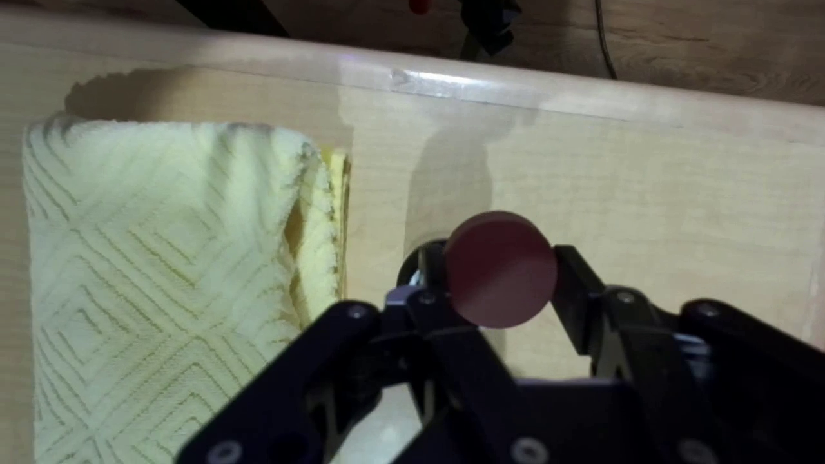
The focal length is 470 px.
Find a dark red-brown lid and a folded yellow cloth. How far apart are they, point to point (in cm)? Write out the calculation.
Dark red-brown lid: at (501, 277), depth ~ 16.2 cm
Folded yellow cloth: at (162, 289), depth ~ 23.5 cm
Offset in the image plane ~ 15.6 cm
Depth offset = 23.5 - 16.2 = 7.3 cm
Straight-line distance = sqrt(offset in the image plane**2 + depth offset**2) = sqrt(15.6**2 + 7.3**2) = 17.2 cm
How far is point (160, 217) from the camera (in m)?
0.226
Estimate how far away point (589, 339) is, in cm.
13.7
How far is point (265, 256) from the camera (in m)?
0.211
